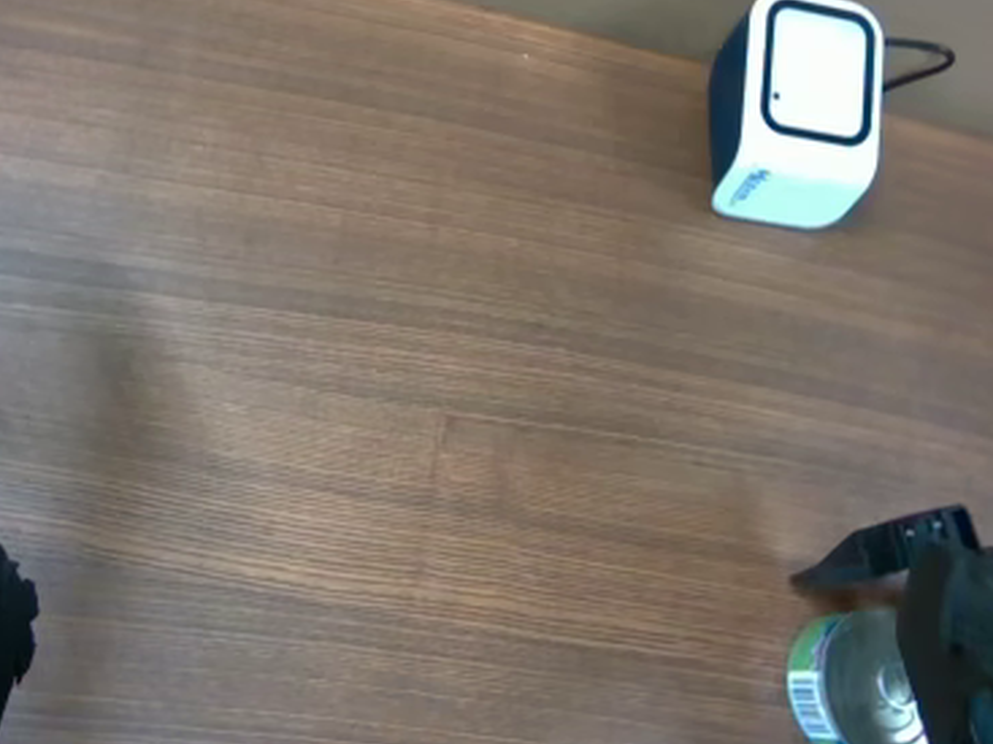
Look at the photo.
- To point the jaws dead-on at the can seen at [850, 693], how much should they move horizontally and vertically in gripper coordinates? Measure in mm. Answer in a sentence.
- To center the can seen at [850, 693] on the tool axis, the gripper moves 177 millimeters right and 274 millimeters down.
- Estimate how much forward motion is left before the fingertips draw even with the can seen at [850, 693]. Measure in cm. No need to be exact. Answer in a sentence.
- Along the tool axis, the can seen at [850, 693] sits beyond the tool tip by 20 centimeters.
